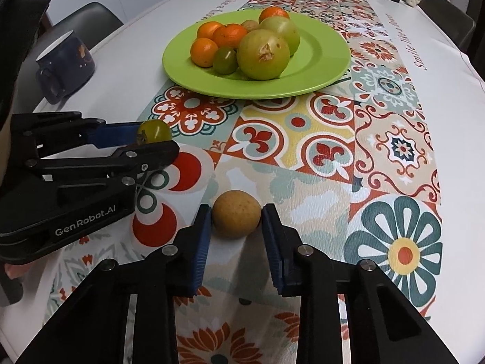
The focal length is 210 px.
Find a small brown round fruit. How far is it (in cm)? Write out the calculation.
Position in the image: (236, 213)
Opposite edges: (212, 214), (261, 214)
Span in the image = 261 - 212 = 49 px
Real span: about 2.7 cm
Distance = focal length * real span / span in the image = 210 * 2.7 / 49 = 11.6 cm
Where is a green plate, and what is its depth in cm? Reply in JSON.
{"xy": [319, 67], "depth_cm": 18.8}
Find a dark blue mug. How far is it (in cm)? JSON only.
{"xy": [66, 63], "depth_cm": 21.4}
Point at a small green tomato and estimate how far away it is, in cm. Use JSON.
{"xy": [153, 131], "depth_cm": 14.7}
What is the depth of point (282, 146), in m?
0.157
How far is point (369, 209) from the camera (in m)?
0.122
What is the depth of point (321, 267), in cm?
6.6
